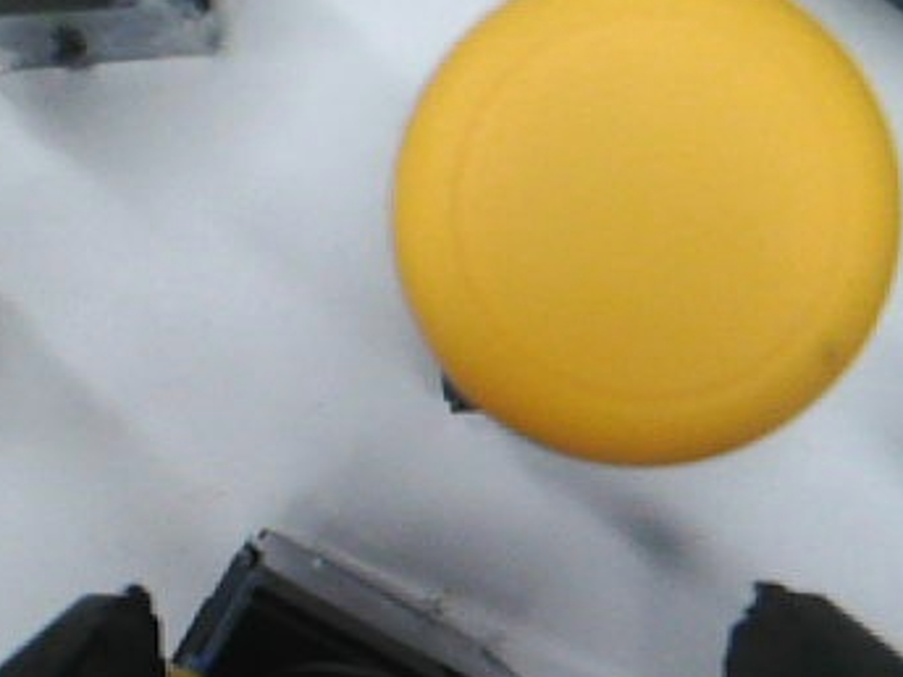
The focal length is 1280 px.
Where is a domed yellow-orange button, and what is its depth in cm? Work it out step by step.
Location: (649, 166)
Edge pixels: (395, 212), (899, 212)
Apparent size = 899 − 395 = 504 px
Actual size ≈ 3.7 cm
Depth = focal length × actual size / apparent size = 1280 × 3.7 / 504 = 9.4 cm
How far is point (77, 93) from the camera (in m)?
0.172
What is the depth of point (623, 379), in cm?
9.4
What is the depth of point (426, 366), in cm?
17.0
